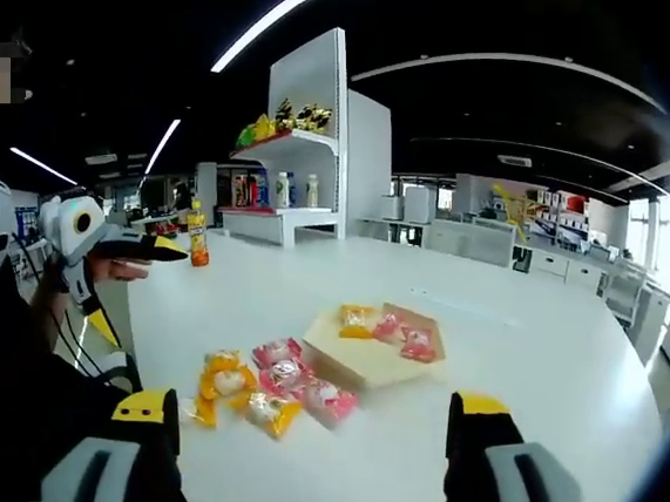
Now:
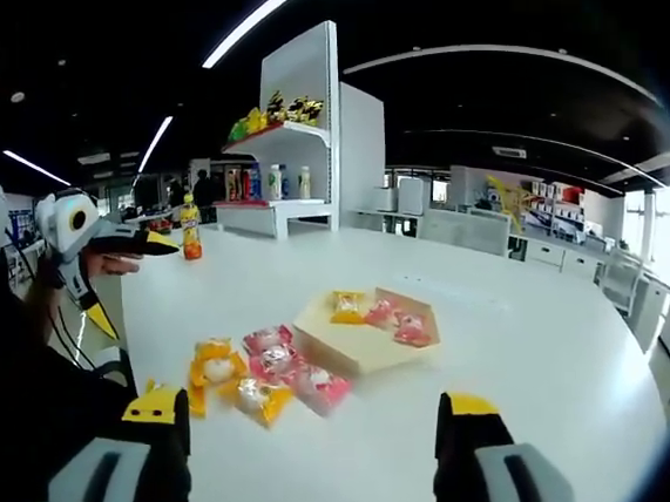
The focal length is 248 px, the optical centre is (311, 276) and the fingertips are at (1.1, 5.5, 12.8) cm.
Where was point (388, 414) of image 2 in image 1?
[394, 428]
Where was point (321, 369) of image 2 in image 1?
[329, 384]
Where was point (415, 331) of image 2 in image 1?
[422, 346]
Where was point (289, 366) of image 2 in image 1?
[298, 380]
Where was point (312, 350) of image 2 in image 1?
[321, 364]
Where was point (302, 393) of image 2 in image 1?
[310, 407]
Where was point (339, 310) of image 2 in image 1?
[347, 324]
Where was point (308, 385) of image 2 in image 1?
[316, 400]
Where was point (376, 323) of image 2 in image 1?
[383, 337]
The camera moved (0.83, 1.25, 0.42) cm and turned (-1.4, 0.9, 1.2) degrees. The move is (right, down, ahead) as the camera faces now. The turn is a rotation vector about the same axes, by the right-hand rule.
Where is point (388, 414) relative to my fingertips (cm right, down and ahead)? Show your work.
Match in image 1: (394, 428)
Lens distortion: too large to triangulate
Depth by eye ≈ 21.3 cm
Right of the camera ≈ 7.8 cm
Down from the camera ≈ 13.9 cm
From the fingertips = (right, down, depth) - fingertips = (7.8, 13.9, 21.3) - (1.1, 5.5, 12.8) = (6.7, 8.4, 8.5) cm
Would closing now pinch that exact spot? no
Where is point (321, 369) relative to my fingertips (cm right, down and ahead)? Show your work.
Match in image 1: (329, 384)
Lens distortion: small
With the camera's turn undone = (329, 384) rotated by (1.4, -0.9, -1.2) degrees = (327, 376)
Disparity in y = 376 - 369 = 7 px, too small to triangulate
Depth by eye ≈ 25.7 cm
Right of the camera ≈ 1.1 cm
Down from the camera ≈ 10.2 cm
From the fingertips = (right, down, depth) - fingertips = (1.1, 10.2, 25.7) - (1.1, 5.5, 12.8) = (0.0, 4.7, 12.9) cm
Would closing now pinch that exact spot? no
